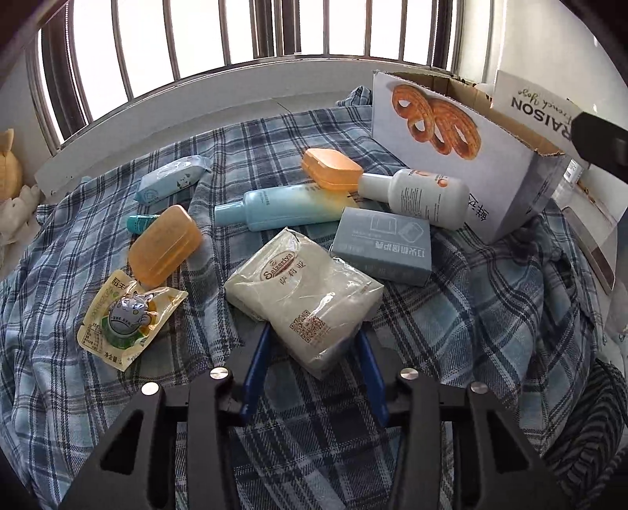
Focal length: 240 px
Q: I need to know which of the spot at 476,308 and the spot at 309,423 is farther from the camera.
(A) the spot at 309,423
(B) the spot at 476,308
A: B
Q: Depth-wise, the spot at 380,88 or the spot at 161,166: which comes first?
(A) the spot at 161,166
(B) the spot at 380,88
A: B
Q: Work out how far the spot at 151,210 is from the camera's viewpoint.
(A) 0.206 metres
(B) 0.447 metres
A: A
